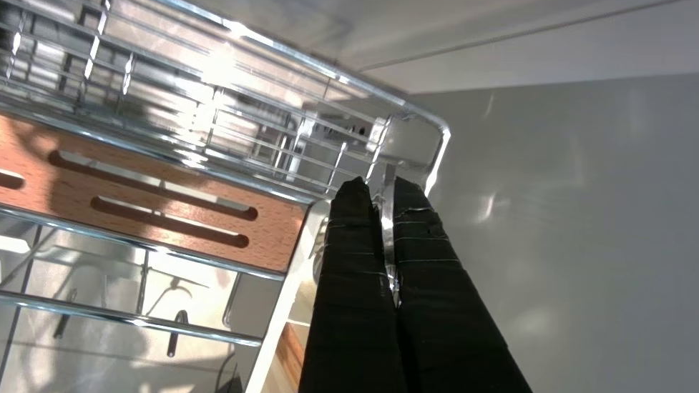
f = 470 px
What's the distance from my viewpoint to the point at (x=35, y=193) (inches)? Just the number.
9
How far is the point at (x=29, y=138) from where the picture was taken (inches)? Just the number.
9
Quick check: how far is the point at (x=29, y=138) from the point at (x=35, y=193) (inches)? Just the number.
1
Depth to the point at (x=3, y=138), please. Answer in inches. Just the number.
9
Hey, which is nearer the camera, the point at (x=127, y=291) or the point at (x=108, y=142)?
point at (x=108, y=142)
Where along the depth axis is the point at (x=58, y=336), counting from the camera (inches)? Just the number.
31
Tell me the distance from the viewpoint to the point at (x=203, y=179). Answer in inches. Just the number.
10
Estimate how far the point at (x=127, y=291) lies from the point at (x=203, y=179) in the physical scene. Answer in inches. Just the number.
27
